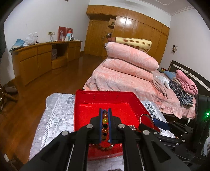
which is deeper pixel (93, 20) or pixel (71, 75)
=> pixel (93, 20)
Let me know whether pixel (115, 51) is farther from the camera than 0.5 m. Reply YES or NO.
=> YES
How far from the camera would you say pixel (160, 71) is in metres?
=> 1.94 m
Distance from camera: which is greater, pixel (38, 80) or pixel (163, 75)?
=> pixel (163, 75)
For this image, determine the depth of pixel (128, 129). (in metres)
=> 0.07 m
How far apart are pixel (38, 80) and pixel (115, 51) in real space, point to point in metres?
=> 1.34 m
